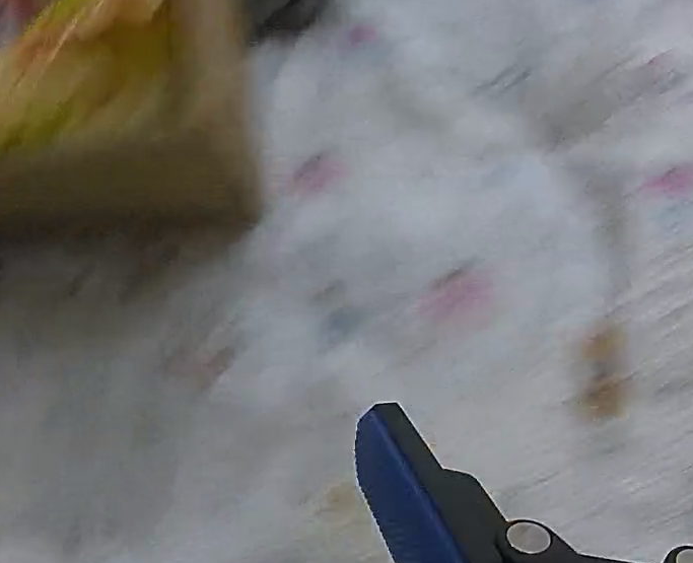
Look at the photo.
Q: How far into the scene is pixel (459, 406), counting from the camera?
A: 16.9 centimeters
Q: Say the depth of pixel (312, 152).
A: 22.5 centimeters
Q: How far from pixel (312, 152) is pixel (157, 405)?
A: 10.5 centimeters
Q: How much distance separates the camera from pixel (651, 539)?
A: 15.2 centimeters
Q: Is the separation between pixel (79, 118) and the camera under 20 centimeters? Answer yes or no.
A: yes
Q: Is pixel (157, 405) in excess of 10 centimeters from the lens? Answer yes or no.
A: yes
